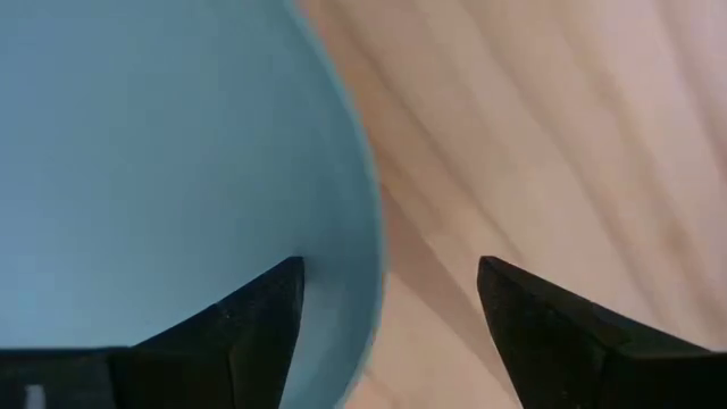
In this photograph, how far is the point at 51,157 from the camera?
0.120 metres

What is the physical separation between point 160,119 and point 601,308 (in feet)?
0.430

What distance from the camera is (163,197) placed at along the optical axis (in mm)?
125

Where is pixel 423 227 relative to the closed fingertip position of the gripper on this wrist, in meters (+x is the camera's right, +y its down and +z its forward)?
(0.014, -0.010, 0.041)

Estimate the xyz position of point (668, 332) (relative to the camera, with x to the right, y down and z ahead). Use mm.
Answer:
(143, 59, 170)

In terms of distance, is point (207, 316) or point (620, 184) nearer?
point (207, 316)

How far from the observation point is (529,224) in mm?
151

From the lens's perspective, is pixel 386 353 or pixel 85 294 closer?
pixel 85 294

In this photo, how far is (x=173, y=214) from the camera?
127 mm

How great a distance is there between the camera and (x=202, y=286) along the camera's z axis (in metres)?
0.136

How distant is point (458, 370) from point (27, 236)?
0.181 meters

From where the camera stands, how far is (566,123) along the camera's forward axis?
139 millimetres

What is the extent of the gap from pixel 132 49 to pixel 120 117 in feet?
0.071

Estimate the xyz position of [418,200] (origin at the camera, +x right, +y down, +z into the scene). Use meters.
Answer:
(0.022, -0.002, 0.146)

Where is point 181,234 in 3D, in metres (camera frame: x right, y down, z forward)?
(-0.064, 0.010, 0.130)

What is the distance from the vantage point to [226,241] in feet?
0.430

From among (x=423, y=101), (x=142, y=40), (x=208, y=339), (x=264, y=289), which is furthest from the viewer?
(x=423, y=101)

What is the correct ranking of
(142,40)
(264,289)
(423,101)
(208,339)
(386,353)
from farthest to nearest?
(386,353) > (423,101) > (142,40) > (264,289) > (208,339)

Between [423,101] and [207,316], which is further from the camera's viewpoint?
[423,101]

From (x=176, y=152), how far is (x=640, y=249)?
0.188m

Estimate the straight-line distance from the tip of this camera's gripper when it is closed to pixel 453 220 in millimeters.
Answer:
50

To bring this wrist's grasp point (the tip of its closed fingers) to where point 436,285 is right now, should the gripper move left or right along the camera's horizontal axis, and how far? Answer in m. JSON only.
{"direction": "right", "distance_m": 0.021}

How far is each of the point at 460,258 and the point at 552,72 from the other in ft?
0.260

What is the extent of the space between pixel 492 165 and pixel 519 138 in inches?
0.56

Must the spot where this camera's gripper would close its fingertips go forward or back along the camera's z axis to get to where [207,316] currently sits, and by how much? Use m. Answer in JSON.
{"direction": "back", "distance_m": 0.041}

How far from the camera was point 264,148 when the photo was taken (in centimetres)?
12.2

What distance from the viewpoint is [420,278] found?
15.7 cm
